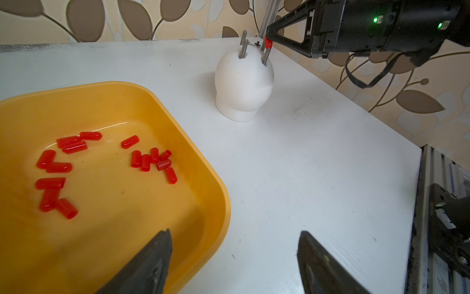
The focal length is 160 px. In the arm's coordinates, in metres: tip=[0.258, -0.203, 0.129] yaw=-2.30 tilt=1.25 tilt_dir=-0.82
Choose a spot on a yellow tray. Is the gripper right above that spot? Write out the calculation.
Yellow tray: at (61, 255)
Where the gripper would land: (206, 274)
Offset right in the picture: about -0.140 m
Offset up in the picture: about 0.009 m
Picture right, in the arm's axes = (cos(yaw), sin(yaw)) = (cos(-2.30), sin(-2.30)) = (-0.666, -0.746)
Picture up, in the arm's axes = (-sin(yaw), cos(yaw)) = (0.746, -0.666)
Move = offset right * picture right + offset up * picture up = -0.140 * (-0.666, -0.746) + 0.009 * (0.746, -0.666) = (0.100, 0.098) m
New position = tip + move = (0.258, -0.203) + (0.100, 0.098) = (0.358, -0.105) m
Distance to move = sqrt(0.100^2 + 0.098^2) = 0.140 m
Lined up (within 0.02 m)? 0.140 >= 0.02, so no
